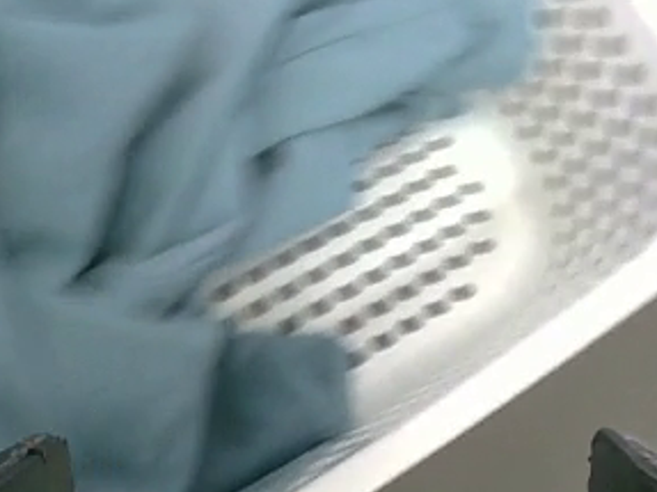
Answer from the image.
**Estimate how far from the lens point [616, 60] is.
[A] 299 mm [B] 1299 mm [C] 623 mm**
[A]

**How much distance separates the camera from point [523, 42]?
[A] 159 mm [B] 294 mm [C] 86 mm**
[B]

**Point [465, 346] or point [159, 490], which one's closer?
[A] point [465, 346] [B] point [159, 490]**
[B]

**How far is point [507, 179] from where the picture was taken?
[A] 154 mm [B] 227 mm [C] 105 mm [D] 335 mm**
[D]

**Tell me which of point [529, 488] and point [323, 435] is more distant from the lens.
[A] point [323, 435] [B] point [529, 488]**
[B]

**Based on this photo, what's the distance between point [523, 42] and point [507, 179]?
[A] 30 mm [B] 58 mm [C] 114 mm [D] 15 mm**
[B]

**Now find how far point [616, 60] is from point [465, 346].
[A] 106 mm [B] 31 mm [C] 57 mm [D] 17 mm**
[A]

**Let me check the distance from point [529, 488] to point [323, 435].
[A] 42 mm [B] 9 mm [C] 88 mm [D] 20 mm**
[C]

